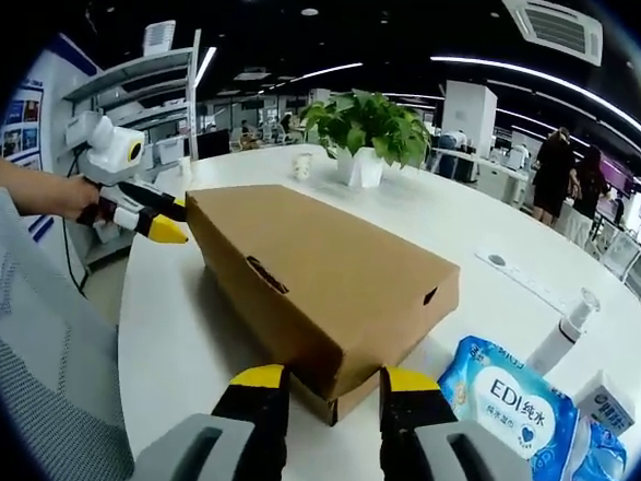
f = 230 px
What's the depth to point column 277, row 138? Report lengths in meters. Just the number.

5.671

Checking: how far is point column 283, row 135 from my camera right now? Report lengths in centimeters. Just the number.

552.5

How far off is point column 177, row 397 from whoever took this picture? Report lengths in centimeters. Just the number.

14.6

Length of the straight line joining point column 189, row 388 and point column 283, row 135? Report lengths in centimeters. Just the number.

615.5

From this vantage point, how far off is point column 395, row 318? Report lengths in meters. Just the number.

0.098

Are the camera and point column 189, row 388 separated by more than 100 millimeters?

yes

